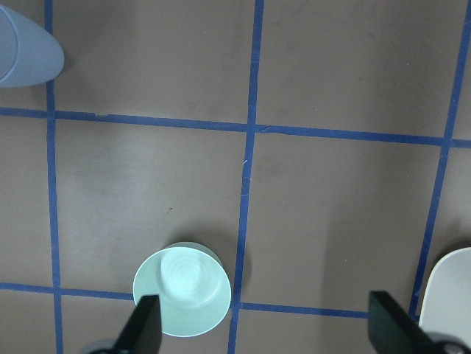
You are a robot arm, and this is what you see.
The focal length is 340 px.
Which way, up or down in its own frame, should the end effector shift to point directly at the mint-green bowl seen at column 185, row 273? Down.
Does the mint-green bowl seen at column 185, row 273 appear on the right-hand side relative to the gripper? No.
